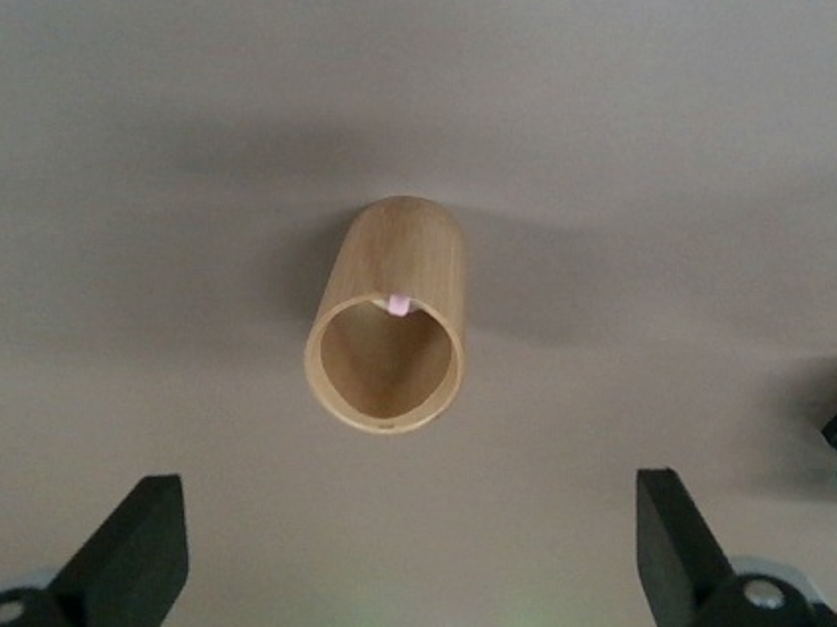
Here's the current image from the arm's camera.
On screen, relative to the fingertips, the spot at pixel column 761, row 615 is lower.
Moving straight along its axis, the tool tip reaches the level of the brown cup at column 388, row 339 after 29.6 cm.
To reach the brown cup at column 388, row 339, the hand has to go left.
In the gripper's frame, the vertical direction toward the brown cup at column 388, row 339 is down.
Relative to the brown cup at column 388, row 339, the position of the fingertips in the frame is lower.
